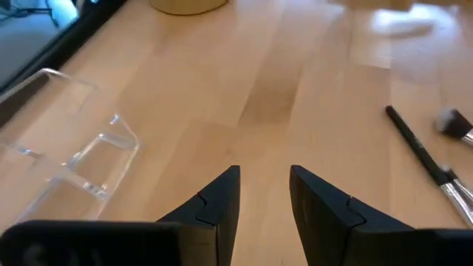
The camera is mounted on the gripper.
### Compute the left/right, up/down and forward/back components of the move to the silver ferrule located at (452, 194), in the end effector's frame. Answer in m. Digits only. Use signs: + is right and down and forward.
[0.154, 0.050, 0.060]

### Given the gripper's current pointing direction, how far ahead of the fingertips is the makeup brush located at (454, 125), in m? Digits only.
0.102

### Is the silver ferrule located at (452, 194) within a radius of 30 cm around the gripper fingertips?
yes

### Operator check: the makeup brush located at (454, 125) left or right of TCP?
right

